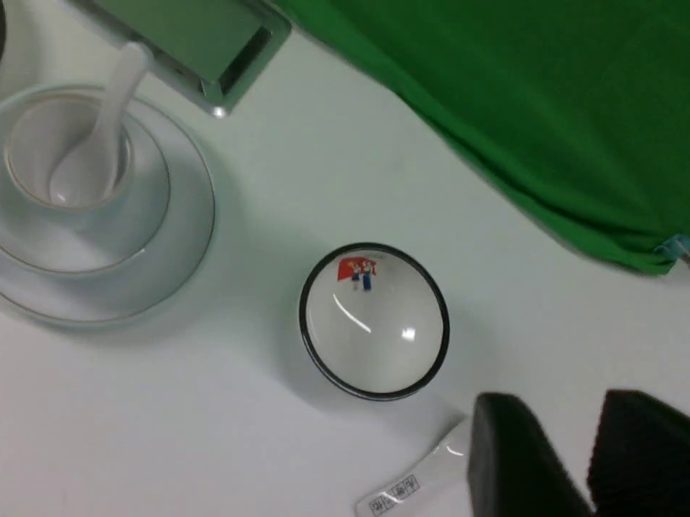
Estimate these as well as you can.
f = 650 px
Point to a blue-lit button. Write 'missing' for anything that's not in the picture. missing
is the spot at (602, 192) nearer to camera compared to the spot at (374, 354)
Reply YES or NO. NO
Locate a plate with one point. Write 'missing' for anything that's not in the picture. (179, 244)
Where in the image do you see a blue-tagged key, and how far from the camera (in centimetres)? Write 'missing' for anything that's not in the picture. missing
